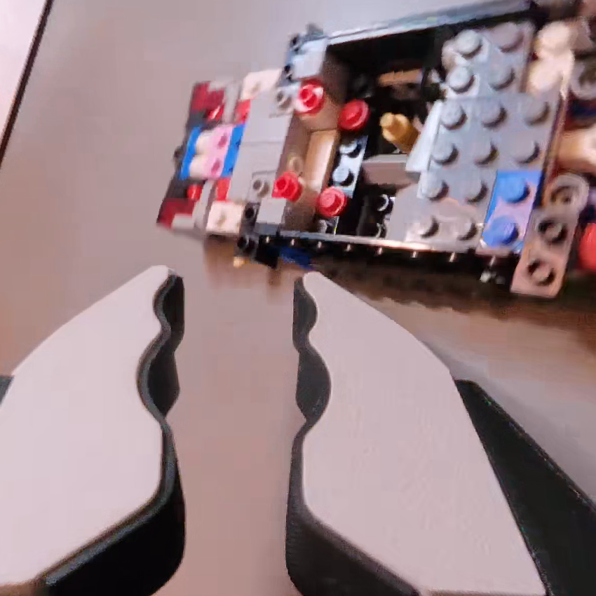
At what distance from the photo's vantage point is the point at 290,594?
0.478 ft

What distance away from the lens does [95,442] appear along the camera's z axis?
0.077 m

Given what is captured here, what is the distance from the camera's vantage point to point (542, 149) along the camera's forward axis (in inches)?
4.57

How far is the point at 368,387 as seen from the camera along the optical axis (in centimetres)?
9.2

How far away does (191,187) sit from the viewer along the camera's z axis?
192 mm

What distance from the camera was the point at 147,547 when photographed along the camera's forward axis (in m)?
0.067

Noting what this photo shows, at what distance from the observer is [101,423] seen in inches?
3.15

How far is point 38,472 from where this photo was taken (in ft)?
0.234
